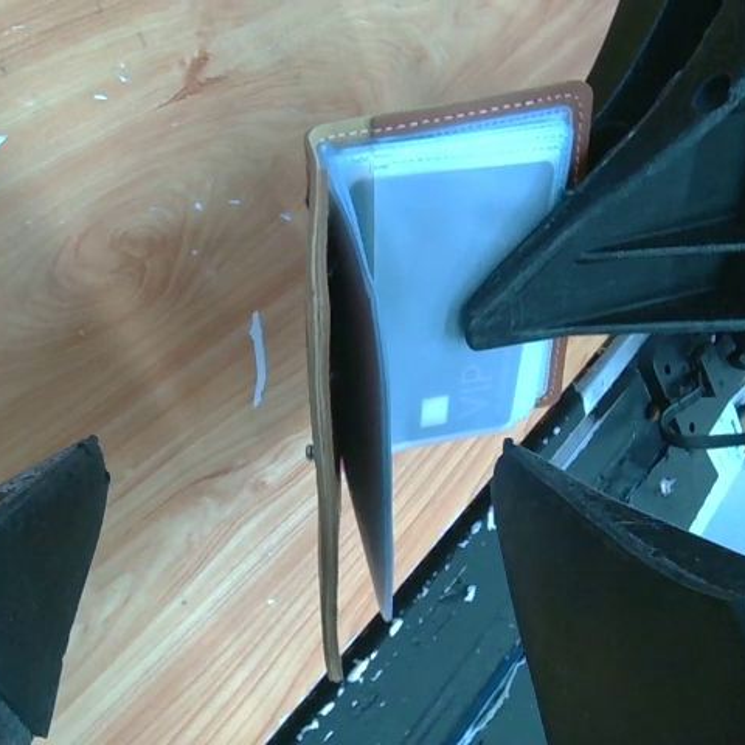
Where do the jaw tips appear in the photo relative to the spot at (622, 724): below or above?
Above

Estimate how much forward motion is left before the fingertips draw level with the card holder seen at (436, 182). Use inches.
About 2.3 inches

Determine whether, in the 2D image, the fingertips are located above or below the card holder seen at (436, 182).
Below

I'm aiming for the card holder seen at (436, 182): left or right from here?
Right

